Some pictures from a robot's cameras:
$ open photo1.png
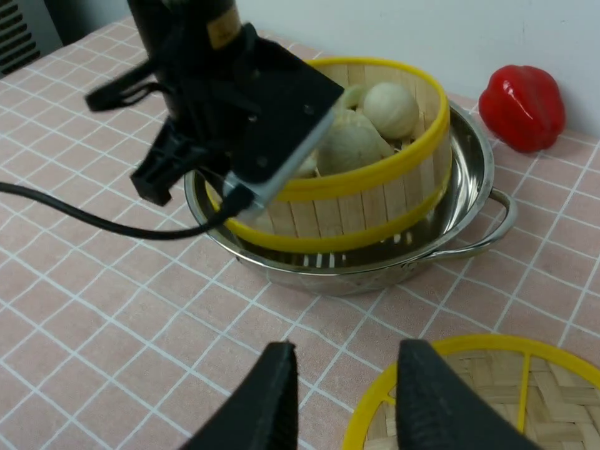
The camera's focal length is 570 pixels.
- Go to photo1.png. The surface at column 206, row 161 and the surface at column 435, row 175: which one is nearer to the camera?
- the surface at column 206, row 161
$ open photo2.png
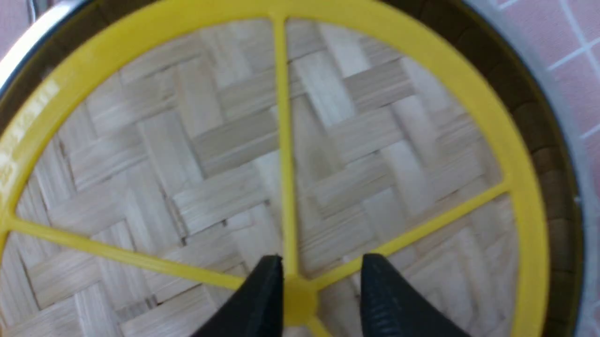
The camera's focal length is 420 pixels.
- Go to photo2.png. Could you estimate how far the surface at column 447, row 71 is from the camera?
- 158 mm
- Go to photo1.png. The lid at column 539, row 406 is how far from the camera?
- 385 mm
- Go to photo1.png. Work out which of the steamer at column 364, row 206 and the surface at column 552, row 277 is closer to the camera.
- the steamer at column 364, row 206
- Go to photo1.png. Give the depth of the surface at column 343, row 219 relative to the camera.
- 402 mm
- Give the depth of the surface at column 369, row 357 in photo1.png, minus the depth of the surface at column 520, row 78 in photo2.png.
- 278 mm
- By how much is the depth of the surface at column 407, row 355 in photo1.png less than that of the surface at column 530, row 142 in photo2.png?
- 65 mm
